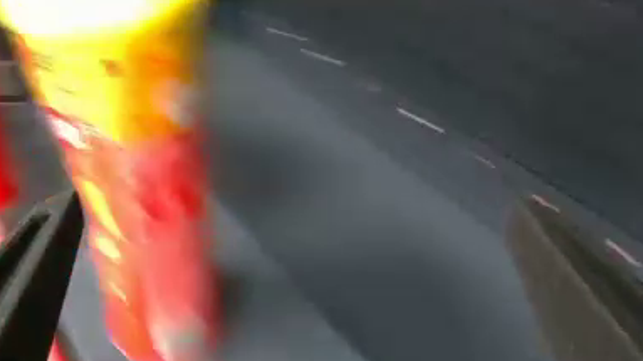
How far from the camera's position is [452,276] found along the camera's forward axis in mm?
388

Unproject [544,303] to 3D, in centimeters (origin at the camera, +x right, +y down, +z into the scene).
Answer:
(4.3, 2.4, 11.1)

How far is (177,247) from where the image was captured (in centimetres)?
25.2

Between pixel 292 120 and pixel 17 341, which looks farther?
pixel 292 120

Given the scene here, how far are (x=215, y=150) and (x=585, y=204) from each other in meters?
0.301

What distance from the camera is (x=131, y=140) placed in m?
0.204

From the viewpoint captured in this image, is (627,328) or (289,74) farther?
(289,74)

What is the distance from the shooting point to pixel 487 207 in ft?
1.457

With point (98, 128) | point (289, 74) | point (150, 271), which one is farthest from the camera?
point (289, 74)

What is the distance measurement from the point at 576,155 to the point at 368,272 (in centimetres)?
19.2

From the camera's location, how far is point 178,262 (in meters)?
0.259

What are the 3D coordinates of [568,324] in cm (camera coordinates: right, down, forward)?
(4.4, 2.6, 10.2)

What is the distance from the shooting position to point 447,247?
0.408 metres

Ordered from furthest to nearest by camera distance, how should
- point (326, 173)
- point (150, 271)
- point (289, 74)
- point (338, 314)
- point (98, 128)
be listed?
1. point (289, 74)
2. point (326, 173)
3. point (338, 314)
4. point (150, 271)
5. point (98, 128)

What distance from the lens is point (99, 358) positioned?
0.313 m

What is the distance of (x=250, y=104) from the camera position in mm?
532

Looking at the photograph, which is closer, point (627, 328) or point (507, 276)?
point (627, 328)

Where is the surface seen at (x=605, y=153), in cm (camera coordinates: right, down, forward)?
(20.6, -1.8, 43.0)

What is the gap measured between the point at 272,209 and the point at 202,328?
0.134 metres

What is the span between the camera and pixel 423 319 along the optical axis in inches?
14.14

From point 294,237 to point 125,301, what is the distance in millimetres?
152

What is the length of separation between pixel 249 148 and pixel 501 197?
0.686 feet
